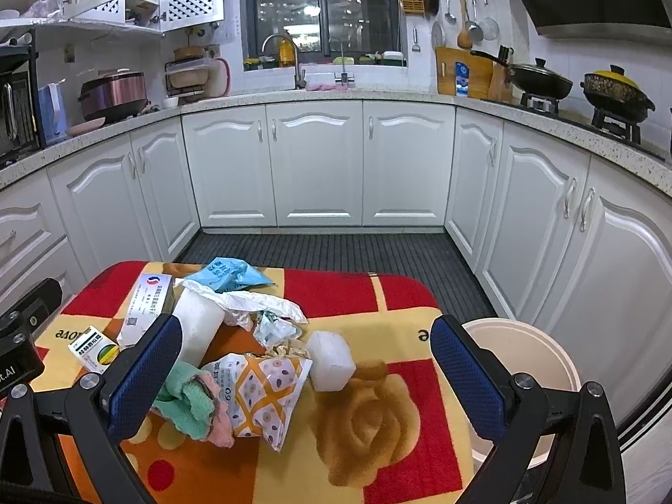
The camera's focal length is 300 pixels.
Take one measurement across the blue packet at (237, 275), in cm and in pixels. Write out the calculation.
True span ≈ 9.9 cm
Edge pixels: (191, 275), (263, 275)
Span in pixels = 263 - 191 = 72 px
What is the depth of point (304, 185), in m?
1.48
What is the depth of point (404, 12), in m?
1.39
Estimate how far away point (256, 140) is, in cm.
138.7
